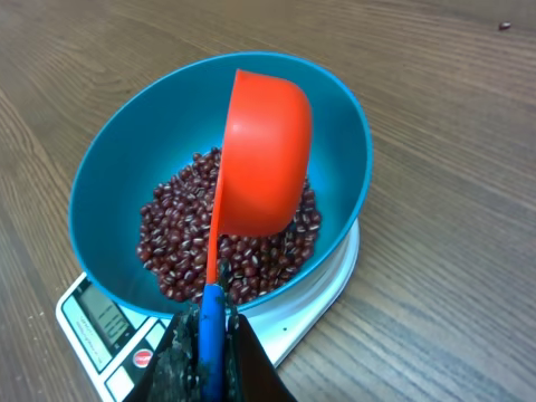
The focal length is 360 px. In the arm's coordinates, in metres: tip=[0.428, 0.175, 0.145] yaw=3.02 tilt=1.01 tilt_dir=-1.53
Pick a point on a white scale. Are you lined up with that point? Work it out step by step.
White scale: at (114, 335)
Spot straight below the gripper: (286, 387)
Gap right in the image ≈ -0.115 m
Gap up in the image ≈ 0.032 m
Image right, in the arm's axes = (cos(yaw), sin(yaw)) = (cos(3.02), sin(3.02)) = (-0.993, 0.121)
Image up, in the arm's axes = (-sin(yaw), cos(yaw)) = (-0.121, -0.993)
Move = gap right × image right + gap up × image up = -0.115 × (-0.993, 0.121) + 0.032 × (-0.121, -0.993) = (0.110, -0.046) m
New position = tip + move = (0.428, 0.175) + (0.110, -0.046) = (0.538, 0.129) m
Length of the move = √(0.110² + (-0.046)²) = 0.119 m
Lined up (within 0.02 m)? 0.119 ≥ 0.02, so no
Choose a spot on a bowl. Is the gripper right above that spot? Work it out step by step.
Bowl: at (165, 126)
Spot straight below the gripper: (286, 387)
Gap right in the image ≈ -0.064 m
Gap up in the image ≈ 0.162 m
Image right, in the arm's axes = (cos(yaw), sin(yaw)) = (cos(3.02), sin(3.02)) = (-0.993, 0.121)
Image up, in the arm's axes = (-sin(yaw), cos(yaw)) = (-0.121, -0.993)
Move = gap right × image right + gap up × image up = -0.064 × (-0.993, 0.121) + 0.162 × (-0.121, -0.993) = (0.044, -0.169) m
New position = tip + move = (0.428, 0.175) + (0.044, -0.169) = (0.472, 0.006) m
Length of the move = √(0.044² + (-0.169)²) = 0.175 m
Lined up (within 0.02 m)? 0.175 ≥ 0.02, so no
